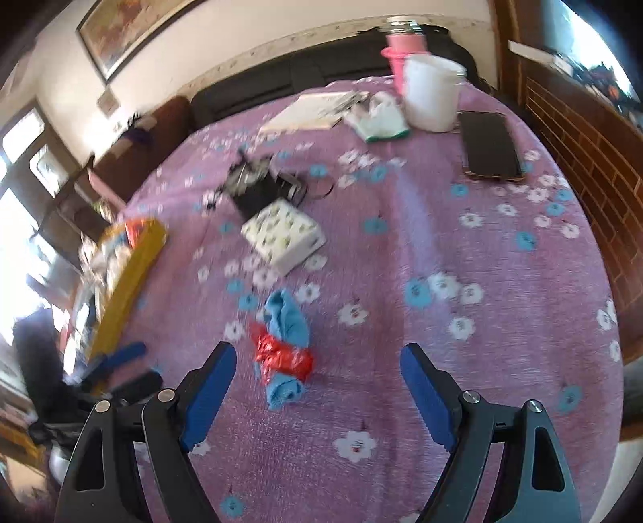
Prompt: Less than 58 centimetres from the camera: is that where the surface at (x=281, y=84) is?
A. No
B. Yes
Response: A. No

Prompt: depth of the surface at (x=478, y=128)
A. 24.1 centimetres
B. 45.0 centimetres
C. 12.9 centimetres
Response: A. 24.1 centimetres

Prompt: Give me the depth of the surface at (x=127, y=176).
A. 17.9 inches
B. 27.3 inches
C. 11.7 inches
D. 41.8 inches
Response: D. 41.8 inches

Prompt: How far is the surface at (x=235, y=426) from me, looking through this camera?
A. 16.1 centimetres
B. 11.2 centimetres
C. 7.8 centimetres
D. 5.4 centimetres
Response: A. 16.1 centimetres

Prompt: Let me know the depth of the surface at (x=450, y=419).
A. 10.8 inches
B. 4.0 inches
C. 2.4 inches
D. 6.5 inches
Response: C. 2.4 inches

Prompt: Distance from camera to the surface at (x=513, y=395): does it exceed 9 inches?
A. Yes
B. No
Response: B. No

